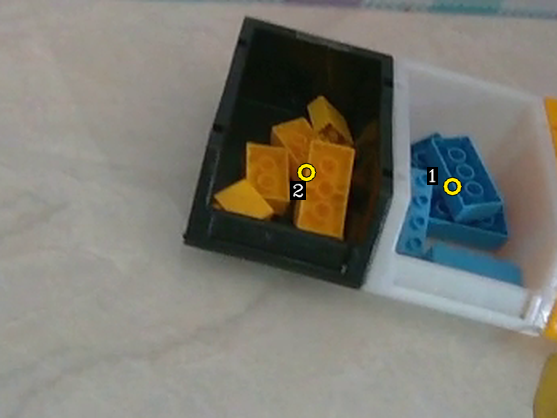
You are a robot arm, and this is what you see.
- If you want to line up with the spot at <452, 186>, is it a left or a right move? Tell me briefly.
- To line up with the spot at <452, 186>, the gripper must shift right.
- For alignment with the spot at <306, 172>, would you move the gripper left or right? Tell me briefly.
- In the photo, the spot at <306, 172> is found to the right of the gripper.
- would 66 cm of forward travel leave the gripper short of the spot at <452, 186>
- no
